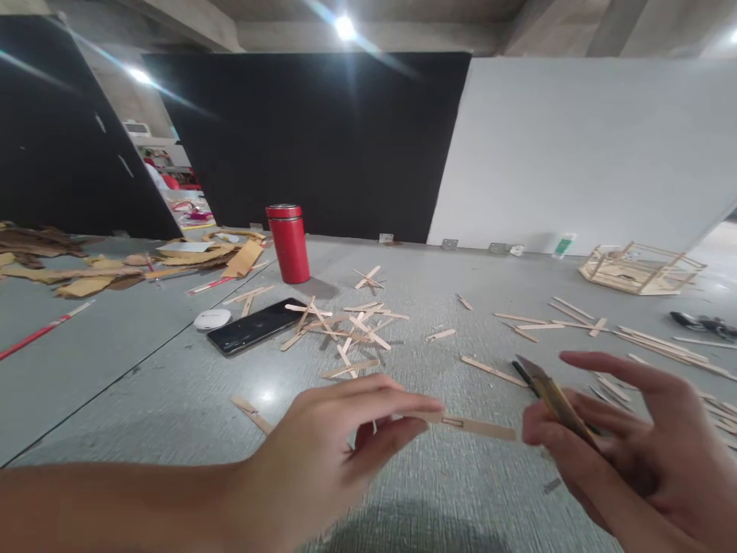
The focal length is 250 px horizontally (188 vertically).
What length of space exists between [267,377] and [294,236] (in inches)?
13.25

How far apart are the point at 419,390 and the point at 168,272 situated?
2.115 feet

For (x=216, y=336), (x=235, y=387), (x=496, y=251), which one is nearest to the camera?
(x=235, y=387)

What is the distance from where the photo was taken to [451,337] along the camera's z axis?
1.406 feet

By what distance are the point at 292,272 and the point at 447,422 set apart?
0.478 metres

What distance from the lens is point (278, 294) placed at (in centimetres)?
53.7

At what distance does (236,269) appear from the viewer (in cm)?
61.1

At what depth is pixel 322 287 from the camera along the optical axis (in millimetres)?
574

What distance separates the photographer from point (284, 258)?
540 millimetres

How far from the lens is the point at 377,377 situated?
0.185 m

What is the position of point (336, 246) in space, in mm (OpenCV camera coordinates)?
(-105, -135, 822)

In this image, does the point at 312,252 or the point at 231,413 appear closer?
the point at 231,413

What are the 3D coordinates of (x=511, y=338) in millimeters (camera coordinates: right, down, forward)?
(249, 142, 431)

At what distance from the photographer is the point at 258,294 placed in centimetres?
53.4

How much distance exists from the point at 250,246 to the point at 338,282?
0.309 m

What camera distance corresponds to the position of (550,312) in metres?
0.513

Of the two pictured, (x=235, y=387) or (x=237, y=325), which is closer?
(x=235, y=387)

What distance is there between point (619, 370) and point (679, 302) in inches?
28.84

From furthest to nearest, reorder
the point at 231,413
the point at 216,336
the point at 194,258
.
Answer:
the point at 194,258, the point at 216,336, the point at 231,413

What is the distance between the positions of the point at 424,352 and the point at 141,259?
2.452 ft

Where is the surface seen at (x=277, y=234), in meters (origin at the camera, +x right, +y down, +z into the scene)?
(-0.183, -0.113, 0.503)

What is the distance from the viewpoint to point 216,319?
43.4cm
